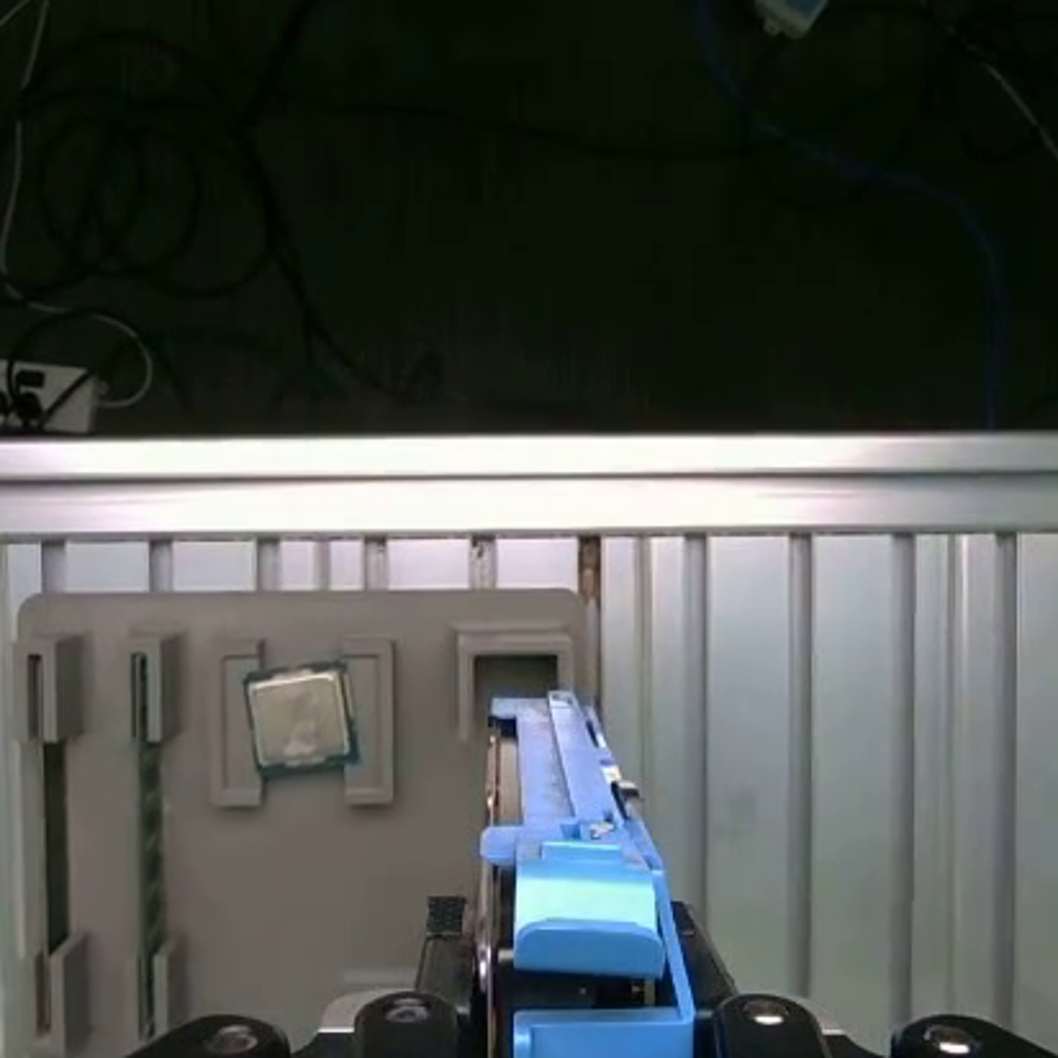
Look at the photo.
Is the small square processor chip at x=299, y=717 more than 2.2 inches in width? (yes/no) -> no
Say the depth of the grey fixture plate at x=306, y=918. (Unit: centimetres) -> 37.0 centimetres
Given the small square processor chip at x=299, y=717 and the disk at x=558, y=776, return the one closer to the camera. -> the disk
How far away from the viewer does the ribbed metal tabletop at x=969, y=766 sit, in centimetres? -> 38.9 centimetres
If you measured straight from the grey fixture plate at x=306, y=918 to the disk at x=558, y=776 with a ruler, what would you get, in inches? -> 9.0 inches
